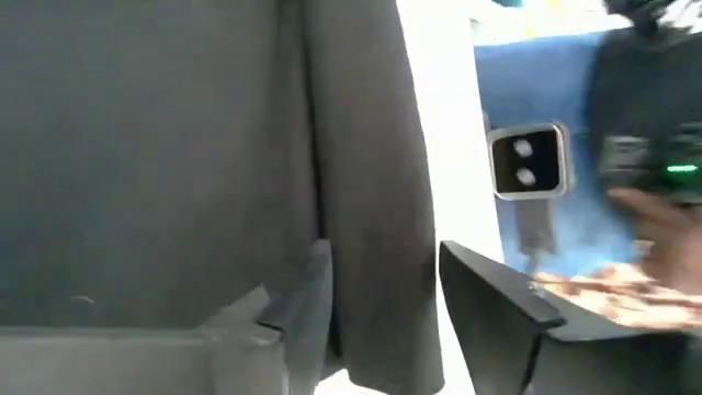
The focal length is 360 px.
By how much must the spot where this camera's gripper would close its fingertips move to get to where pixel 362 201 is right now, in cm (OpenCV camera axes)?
(-0.7, -1.9, 1.3)

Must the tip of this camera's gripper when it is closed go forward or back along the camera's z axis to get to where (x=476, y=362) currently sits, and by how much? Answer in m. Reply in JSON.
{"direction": "back", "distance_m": 0.028}

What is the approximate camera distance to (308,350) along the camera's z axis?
7.5 cm

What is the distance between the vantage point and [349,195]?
0.125 m

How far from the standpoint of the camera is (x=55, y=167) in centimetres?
8.7

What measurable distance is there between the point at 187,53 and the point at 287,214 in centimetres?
6.1

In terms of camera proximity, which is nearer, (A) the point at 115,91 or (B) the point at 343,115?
(A) the point at 115,91

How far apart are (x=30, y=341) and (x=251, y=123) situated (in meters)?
0.098

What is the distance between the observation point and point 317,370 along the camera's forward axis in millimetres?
85

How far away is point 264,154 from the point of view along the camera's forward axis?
0.413 ft

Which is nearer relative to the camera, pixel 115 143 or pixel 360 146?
pixel 115 143

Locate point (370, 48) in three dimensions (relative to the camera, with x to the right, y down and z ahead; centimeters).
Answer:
(0.6, -5.3, 12.3)

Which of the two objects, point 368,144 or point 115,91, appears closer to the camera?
point 115,91

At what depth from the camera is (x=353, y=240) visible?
4.86 inches

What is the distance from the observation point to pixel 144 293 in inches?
3.95

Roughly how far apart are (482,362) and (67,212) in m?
0.107

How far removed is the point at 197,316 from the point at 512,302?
8.9cm

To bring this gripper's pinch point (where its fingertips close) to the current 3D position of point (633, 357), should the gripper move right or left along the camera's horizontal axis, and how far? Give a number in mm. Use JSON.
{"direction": "right", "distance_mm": 22}

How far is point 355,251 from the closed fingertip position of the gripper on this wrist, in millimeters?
16

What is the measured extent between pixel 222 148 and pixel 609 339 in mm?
110

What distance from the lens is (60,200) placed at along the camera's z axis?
8.8cm

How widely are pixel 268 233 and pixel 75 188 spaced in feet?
0.183

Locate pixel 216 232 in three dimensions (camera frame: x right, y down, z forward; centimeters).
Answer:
(-4.4, 1.0, 11.4)

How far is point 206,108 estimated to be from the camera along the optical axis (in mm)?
113

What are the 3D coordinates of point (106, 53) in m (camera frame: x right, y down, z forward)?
(-0.065, -0.039, 0.093)
